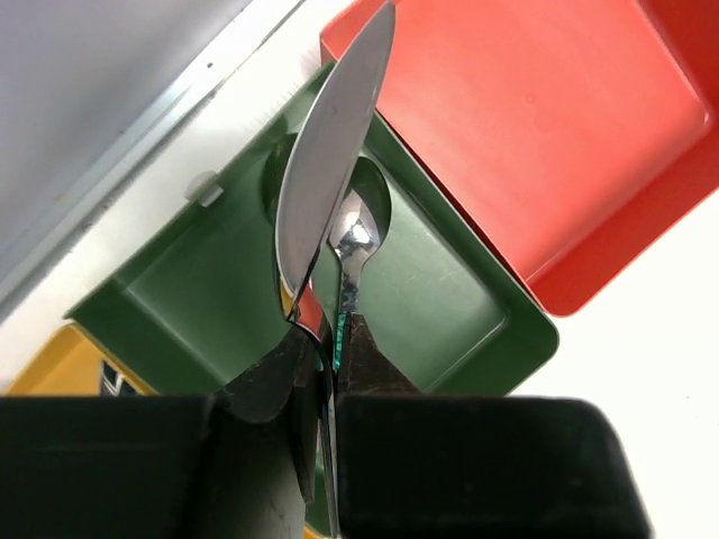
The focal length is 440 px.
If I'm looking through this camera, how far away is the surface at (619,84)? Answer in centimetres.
Roughly 28.3 cm.
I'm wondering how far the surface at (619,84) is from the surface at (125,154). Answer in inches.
Roughly 12.8 in.
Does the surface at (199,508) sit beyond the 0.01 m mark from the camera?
Yes.
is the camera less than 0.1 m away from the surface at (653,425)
No.
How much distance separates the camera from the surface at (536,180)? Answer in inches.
Roughly 11.4 in.
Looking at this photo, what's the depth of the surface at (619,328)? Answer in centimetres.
Roughly 31.6 cm.
